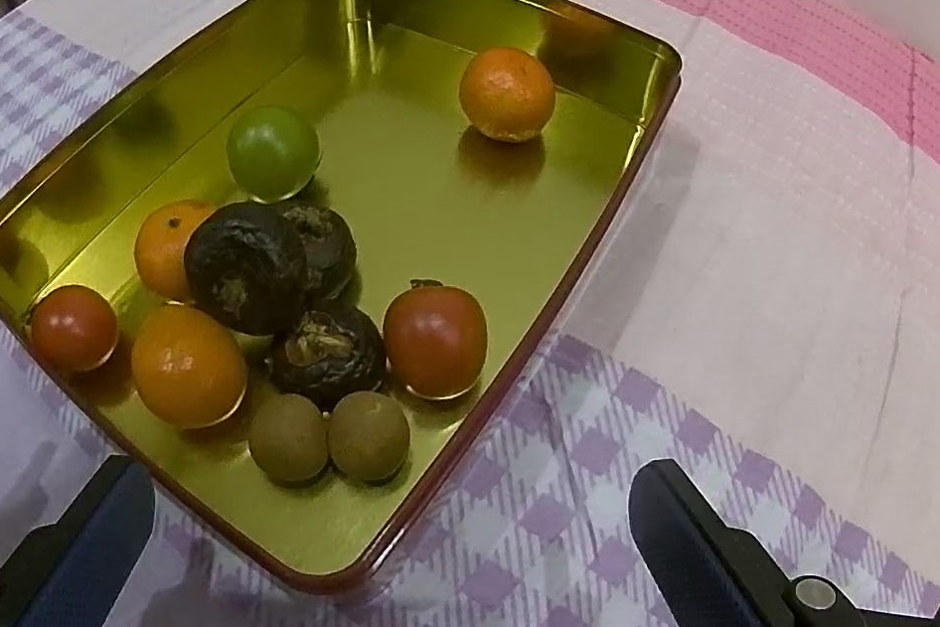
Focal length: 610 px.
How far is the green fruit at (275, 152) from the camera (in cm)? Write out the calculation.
Physical size: about 3.4 cm
Edge pixels: (229, 161), (319, 145)
Apparent size = sqrt((319 - 229)^2 + (161 - 145)^2) = 91 px
Depth = focal length * physical size / apparent size = 610 * 3.4 / 91 = 22.8 cm
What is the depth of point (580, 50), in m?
0.247
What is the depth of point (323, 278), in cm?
19.7
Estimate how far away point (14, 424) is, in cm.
19.3
